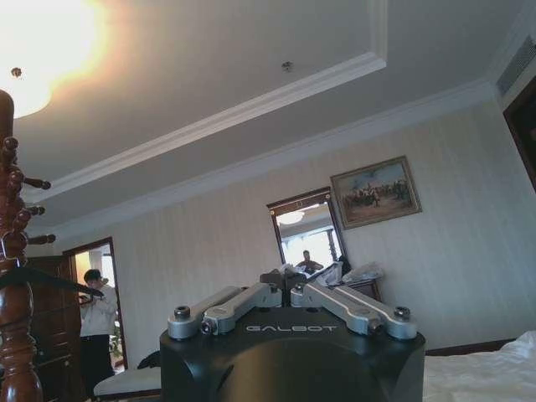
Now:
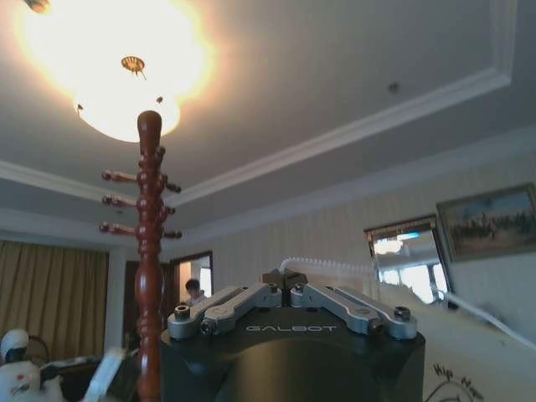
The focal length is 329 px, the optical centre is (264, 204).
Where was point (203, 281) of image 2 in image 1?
[105, 270]
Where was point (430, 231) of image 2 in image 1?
[325, 202]
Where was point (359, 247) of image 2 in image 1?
[263, 222]
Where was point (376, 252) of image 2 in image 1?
[279, 224]
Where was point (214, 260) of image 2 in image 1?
[115, 247]
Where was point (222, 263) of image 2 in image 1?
[124, 249]
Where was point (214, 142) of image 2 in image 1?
[101, 121]
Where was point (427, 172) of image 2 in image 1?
[321, 148]
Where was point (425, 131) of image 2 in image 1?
[317, 109]
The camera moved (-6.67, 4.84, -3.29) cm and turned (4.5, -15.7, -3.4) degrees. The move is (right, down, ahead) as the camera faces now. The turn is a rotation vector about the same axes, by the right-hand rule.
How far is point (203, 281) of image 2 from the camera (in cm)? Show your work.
Same point in image 1: (105, 270)
Lens distortion: small
Corrected for the turn = (105, 270) rotated by (-4.5, 15.7, 3.4) degrees = (200, 284)
Disparity in x = 200 − 203 = -3 px, too small to triangulate
Depth ≈ 499.8 cm
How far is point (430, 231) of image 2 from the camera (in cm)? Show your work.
Same point in image 1: (325, 202)
Lens distortion: small
Corrected for the turn = (325, 202) rotated by (-4.5, 15.7, 3.4) degrees = (425, 236)
Disparity in x = 425 − 430 = -5 px, too small to triangulate
Depth ≈ 332.4 cm
